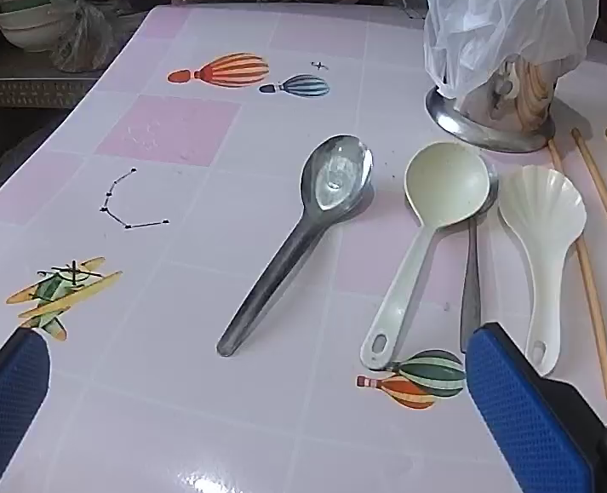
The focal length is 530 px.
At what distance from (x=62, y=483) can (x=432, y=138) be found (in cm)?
35.1

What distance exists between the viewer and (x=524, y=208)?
1.129 ft

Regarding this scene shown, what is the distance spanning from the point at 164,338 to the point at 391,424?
120 mm

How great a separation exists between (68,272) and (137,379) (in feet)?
0.29

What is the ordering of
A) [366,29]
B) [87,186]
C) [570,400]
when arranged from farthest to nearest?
[366,29] > [87,186] > [570,400]

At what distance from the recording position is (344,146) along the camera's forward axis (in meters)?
0.35

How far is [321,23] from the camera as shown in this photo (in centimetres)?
53.3

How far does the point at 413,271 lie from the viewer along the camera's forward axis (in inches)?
11.77

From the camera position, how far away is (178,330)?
0.26 meters

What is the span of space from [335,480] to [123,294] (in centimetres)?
15.2

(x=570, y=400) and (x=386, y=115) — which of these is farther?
(x=386, y=115)

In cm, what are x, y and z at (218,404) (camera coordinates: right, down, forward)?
(-3.8, 7.4, 23.3)

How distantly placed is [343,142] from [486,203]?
10.9cm

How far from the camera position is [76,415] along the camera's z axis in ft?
0.72

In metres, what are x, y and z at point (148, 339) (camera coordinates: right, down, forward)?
(-0.078, 0.049, 0.258)

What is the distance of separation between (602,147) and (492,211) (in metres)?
0.16

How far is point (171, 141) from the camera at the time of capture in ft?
1.29

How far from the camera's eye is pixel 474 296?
0.952ft

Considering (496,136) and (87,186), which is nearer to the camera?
(87,186)

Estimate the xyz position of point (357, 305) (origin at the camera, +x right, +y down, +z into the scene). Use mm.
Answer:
(29, 32, 284)

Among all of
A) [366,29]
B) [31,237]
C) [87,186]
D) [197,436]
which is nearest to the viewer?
[197,436]

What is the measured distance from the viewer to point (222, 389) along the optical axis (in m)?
0.24

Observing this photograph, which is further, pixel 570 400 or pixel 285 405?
pixel 285 405
